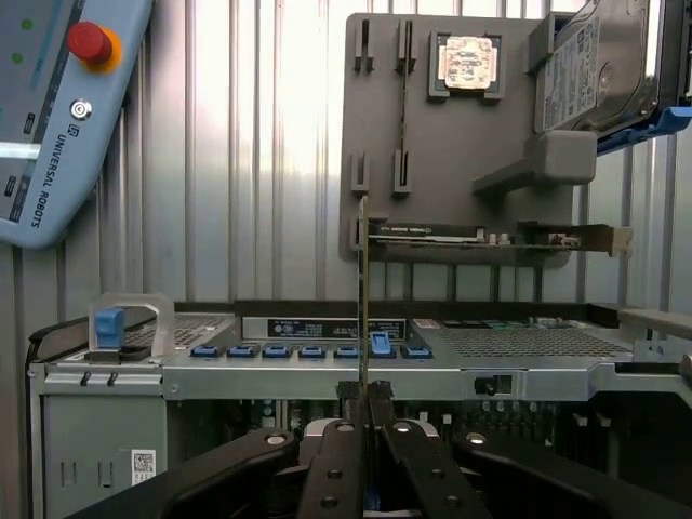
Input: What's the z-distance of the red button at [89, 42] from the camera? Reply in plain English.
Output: It's 32.1 cm away.
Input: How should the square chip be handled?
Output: Gently, by its edges
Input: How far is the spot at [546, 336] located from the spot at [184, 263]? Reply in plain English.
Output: I'd say 30.6 cm.
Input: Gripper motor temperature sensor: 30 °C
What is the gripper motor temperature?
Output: The gripper motor temperature is 30 °C.
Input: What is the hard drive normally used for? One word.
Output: Storage
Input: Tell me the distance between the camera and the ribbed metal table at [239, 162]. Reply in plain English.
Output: 38.2 cm from the camera.
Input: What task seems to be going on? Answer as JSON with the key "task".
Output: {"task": "assembling or servicing a computer server"}
